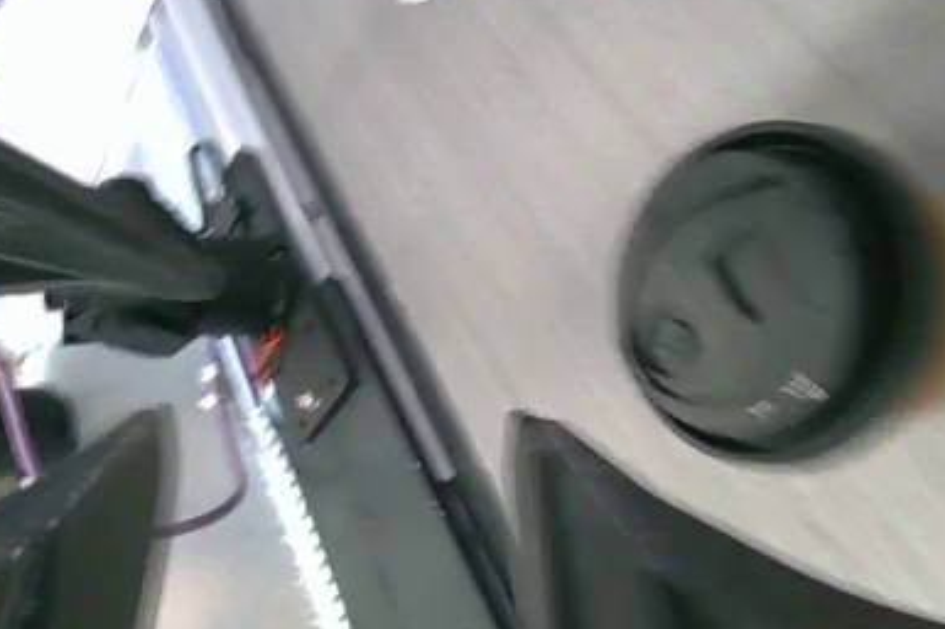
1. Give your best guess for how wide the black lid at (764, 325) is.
0.072 m
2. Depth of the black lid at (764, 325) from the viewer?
0.228 m
